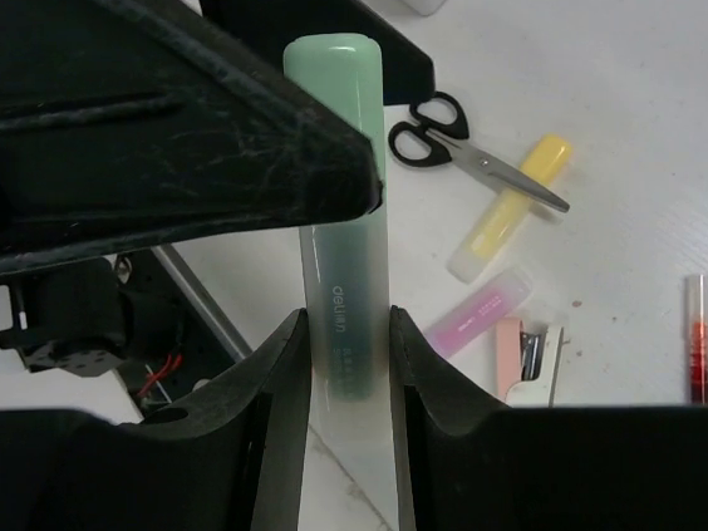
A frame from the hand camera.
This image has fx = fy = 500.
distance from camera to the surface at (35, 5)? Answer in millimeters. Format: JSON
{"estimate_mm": 77}

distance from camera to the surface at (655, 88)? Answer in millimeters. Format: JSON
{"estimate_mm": 328}

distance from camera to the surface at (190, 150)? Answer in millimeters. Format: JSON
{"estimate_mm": 86}

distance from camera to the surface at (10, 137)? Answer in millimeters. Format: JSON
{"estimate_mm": 89}

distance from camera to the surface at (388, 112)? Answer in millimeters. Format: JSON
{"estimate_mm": 418}

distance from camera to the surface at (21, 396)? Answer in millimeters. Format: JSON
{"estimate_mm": 556}

